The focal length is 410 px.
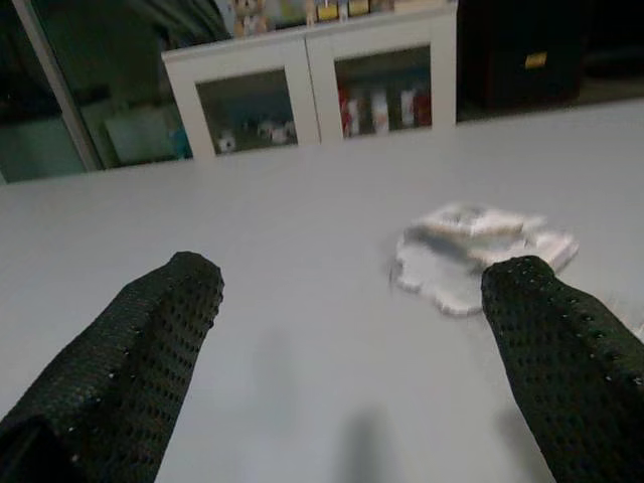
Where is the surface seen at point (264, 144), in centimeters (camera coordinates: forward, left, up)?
(117.4, 17.0, 27.5)

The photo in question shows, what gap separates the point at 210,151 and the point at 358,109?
0.43 metres

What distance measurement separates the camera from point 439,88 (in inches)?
41.33

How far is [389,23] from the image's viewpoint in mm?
981

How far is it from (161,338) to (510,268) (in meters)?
0.07

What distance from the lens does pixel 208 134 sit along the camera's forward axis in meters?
1.13

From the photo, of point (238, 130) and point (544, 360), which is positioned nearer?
point (544, 360)

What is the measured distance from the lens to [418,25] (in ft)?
3.21

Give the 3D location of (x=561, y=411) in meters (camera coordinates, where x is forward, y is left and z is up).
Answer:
(0.071, -0.042, -0.030)

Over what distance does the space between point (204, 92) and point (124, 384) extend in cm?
114.5

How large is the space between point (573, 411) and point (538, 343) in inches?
0.53

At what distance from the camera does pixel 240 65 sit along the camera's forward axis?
104.5cm

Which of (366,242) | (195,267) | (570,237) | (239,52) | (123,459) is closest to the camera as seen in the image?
(123,459)

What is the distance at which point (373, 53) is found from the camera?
1.02 metres

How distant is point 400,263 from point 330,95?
83.5 cm

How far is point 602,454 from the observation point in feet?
0.20

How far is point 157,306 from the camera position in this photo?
0.07m

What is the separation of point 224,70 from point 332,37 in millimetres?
292

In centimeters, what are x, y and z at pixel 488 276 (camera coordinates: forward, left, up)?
(10.0, -4.1, -0.9)

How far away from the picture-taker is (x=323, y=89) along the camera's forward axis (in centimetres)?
106.3

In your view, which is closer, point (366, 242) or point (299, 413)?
point (299, 413)

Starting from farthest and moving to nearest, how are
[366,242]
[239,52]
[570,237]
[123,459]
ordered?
[239,52] → [366,242] → [570,237] → [123,459]

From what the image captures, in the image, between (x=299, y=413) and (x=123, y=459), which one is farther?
(x=299, y=413)
